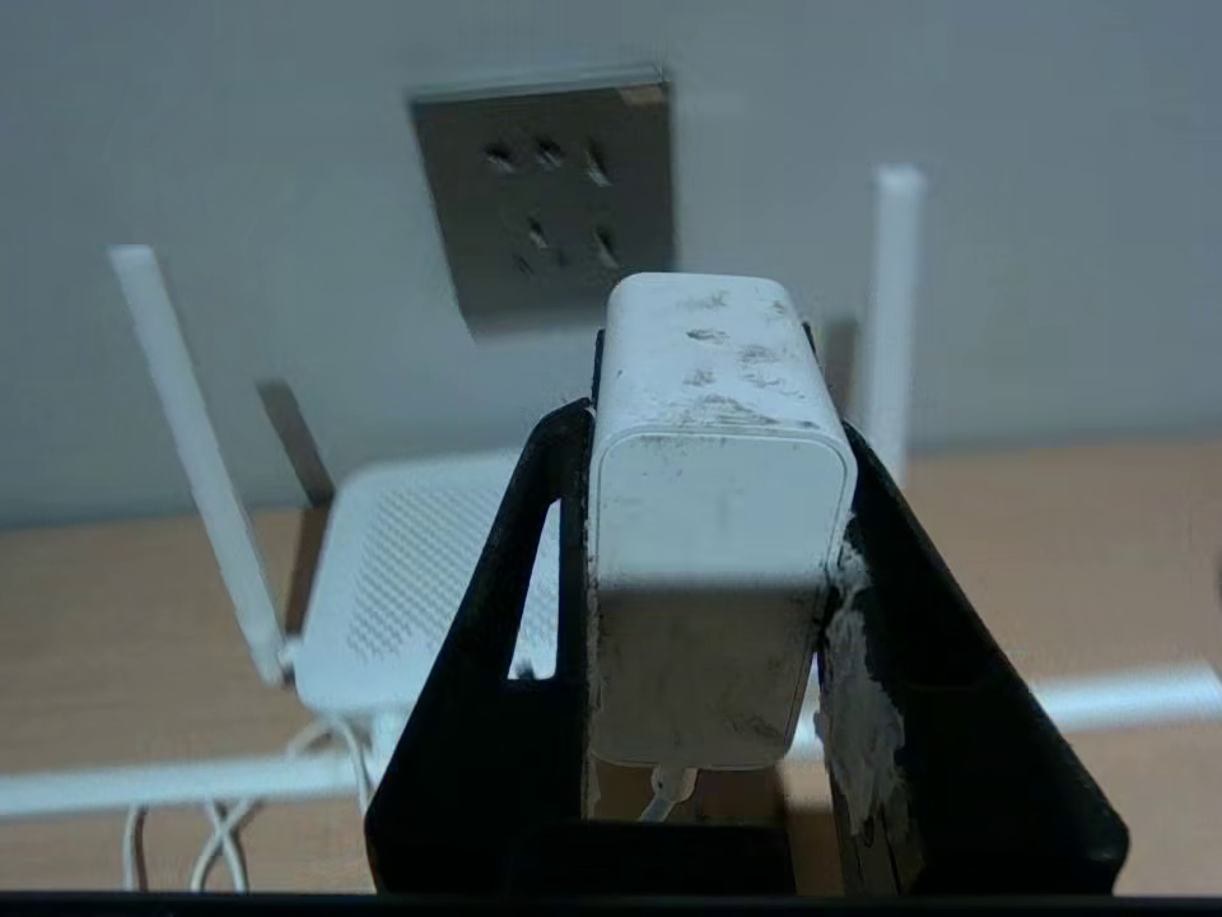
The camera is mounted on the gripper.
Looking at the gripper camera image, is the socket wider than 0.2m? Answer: no
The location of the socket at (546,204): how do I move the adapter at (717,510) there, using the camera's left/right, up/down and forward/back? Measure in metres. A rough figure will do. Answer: 0.04 left, then 0.09 up, then 0.18 forward
